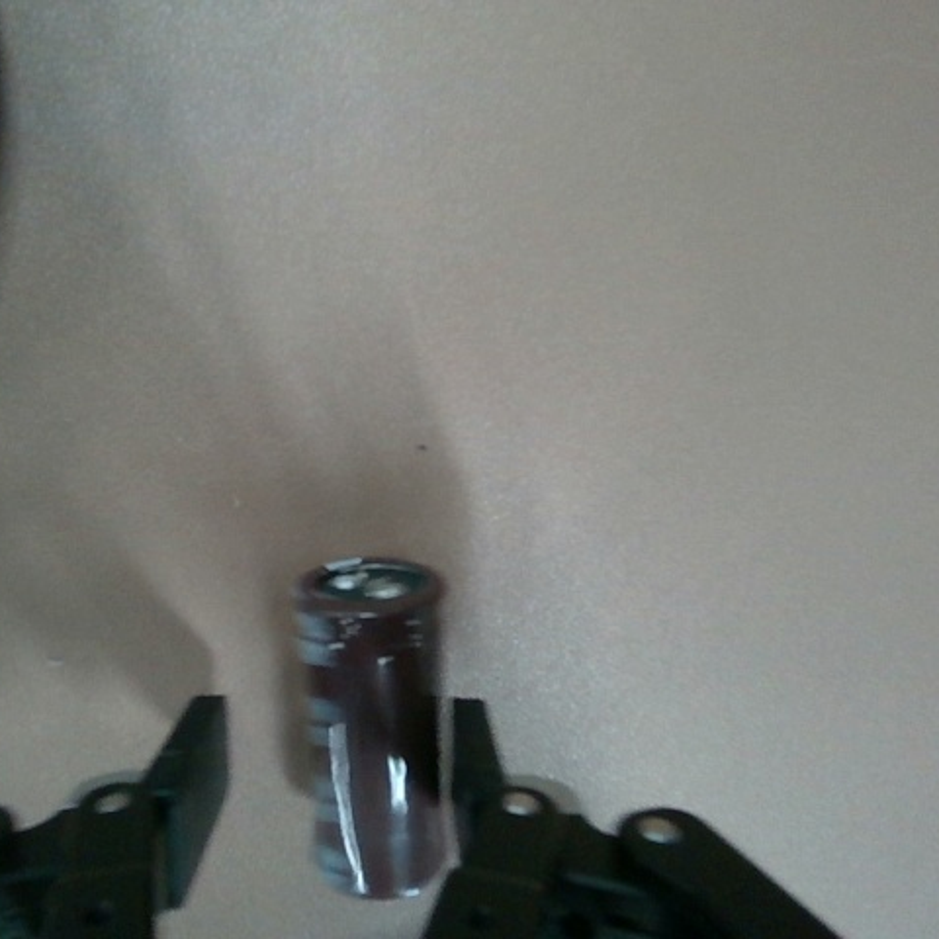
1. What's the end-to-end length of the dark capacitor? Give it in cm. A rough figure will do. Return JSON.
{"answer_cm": 6}
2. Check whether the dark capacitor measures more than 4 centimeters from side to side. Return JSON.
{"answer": false}
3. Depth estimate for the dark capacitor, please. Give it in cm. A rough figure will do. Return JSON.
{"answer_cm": 13}
